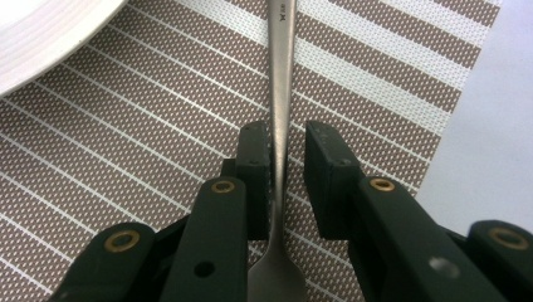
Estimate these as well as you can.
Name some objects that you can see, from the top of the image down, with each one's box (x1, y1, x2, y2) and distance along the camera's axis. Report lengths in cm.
1. brown striped placemat: [0, 0, 499, 301]; 11.3 cm
2. silver metal spoon: [248, 0, 307, 302]; 10.0 cm
3. white plate: [0, 0, 126, 96]; 8.6 cm

